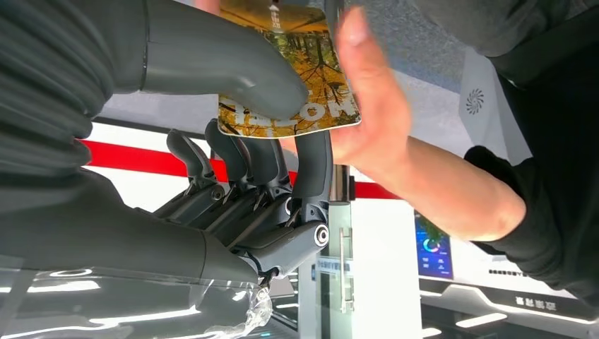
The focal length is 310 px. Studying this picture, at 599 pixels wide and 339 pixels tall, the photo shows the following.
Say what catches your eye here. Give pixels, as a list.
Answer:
- card [323, 79]

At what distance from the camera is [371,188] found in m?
0.878

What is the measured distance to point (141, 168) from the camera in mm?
572
